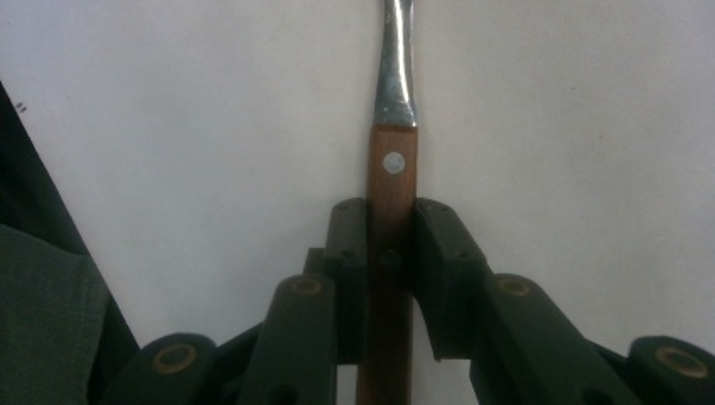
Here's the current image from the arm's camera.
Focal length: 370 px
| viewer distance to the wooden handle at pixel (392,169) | 3.5 inches. |
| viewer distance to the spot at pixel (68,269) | 6.4 inches. |
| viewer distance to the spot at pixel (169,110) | 4.3 inches. |
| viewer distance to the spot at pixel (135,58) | 4.2 inches. |
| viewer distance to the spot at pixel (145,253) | 4.3 inches. |
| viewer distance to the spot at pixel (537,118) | 4.3 inches. |
